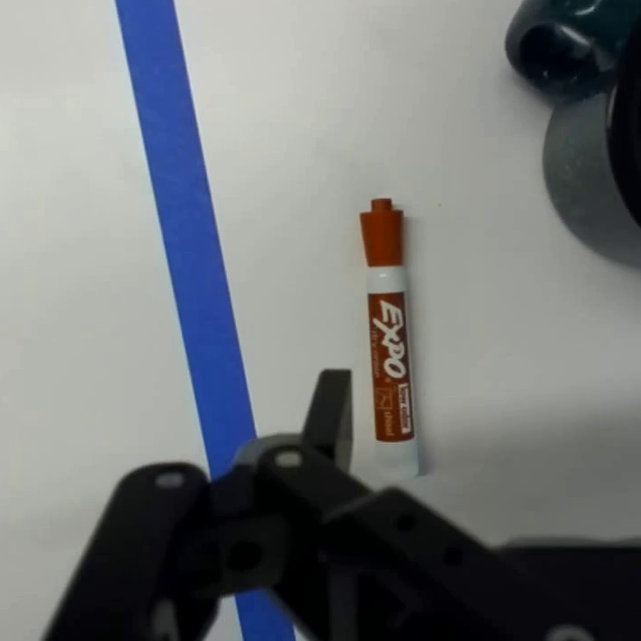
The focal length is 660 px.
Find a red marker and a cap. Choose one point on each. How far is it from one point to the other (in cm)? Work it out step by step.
Red marker: at (387, 313), depth ~ 27.6 cm
Cap: at (383, 216), depth ~ 27.3 cm
Offset across the image ~ 4.0 cm
Depth offset = 27.6 - 27.3 = 0.3 cm
Straight-line distance = sqrt(offset across the image**2 + depth offset**2) = sqrt(4.0**2 + 0.3**2) = 4.0 cm
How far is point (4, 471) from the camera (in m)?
0.289
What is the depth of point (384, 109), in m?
0.281
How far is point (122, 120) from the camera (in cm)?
27.6
